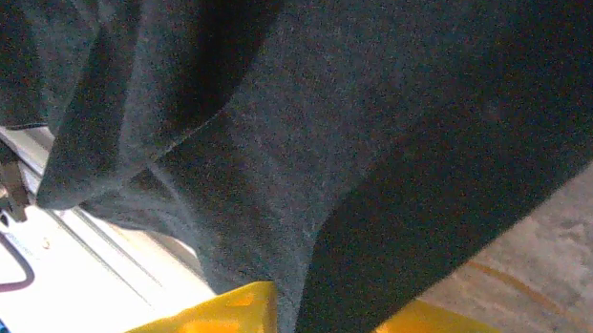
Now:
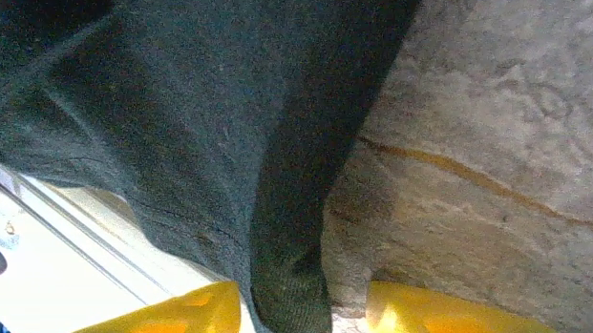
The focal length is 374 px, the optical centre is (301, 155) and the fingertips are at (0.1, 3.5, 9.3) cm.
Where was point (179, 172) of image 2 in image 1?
[257, 242]
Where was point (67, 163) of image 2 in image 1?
[141, 213]
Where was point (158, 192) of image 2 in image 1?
[236, 255]
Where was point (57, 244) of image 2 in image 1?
[87, 259]
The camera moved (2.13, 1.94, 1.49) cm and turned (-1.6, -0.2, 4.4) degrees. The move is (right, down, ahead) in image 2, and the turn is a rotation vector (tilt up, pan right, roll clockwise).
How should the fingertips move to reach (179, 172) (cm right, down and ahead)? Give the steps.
In image 1: (257, 242)
Lens distortion: small
With the camera's turn undone = (257, 242) rotated by (1.6, 0.2, -4.4) degrees = (265, 234)
Parallax in x = 265 - 179 = 86 px
Pixels from centre = 265 - 301 = -36 px
Depth = (focal length * move right - pixels from centre * move ahead) / parallax = (374 * 2.13 - (-36) * 1.49) / 86 = (796.62 - (-53.64)) / 86 = 850.26 / 86 = 9.9 cm
Right of the camera = (x - centre x) * depth / focal length = (179 - 301) * 9.9 / 374 = -3.2 cm
Down from the camera = (y - centre y) * depth / focal length = (172 - 155) * 9.9 / 374 = 0.5 cm
Offset = (right, down, depth) - fingertips = (-3.2, 0.5, 9.9) - (0.1, 3.5, 9.3) = (-3.3, -3.0, 0.6) cm
If I closed now, would that point be between the fingertips? no
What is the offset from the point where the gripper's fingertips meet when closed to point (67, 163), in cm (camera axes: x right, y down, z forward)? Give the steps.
In image 1: (141, 213)
Lens distortion: small
With the camera's turn undone = (141, 213) rotated by (1.6, 0.2, -4.4) degrees = (148, 214)
Parallax in x = 148 - 67 = 81 px
Pixels from centre = 148 - 301 = -153 px
Depth = (focal length * move right - pixels from centre * move ahead) / parallax = (374 * 2.13 - (-153) * 1.49) / 81 = (796.62 - (-227.97)) / 81 = 1024.59 / 81 = 12.6 cm
Right of the camera = (x - centre x) * depth / focal length = (67 - 301) * 12.6 / 374 = -7.9 cm
Down from the camera = (y - centre y) * depth / focal length = (163 - 155) * 12.6 / 374 = 0.3 cm
Offset = (right, down, depth) - fingertips = (-7.9, 0.3, 12.6) - (0.1, 3.5, 9.3) = (-8.0, -3.2, 3.3) cm
If I closed now, would that point be between the fingertips? no
